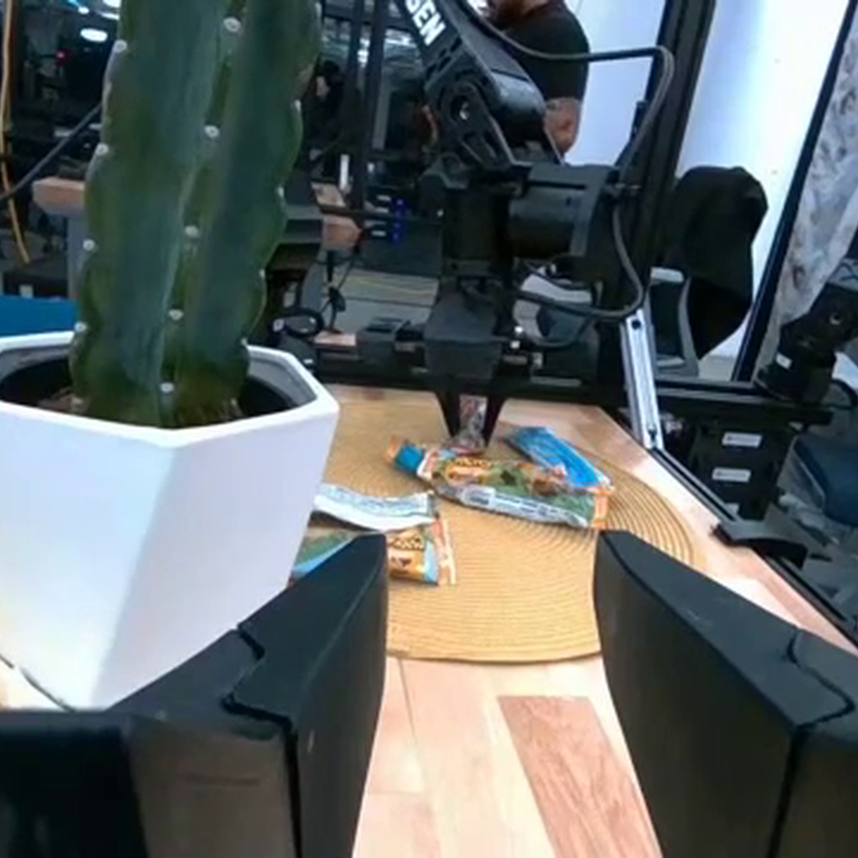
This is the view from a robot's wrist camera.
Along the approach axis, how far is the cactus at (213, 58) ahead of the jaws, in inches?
6.8 inches from the fingertips.
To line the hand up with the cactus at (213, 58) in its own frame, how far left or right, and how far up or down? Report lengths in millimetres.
It's 79 millimetres to the left and 85 millimetres up in the gripper's frame.
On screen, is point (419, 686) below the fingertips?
Yes.
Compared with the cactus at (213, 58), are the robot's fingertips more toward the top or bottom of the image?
The robot's fingertips are closer to the bottom edge than the cactus at (213, 58).
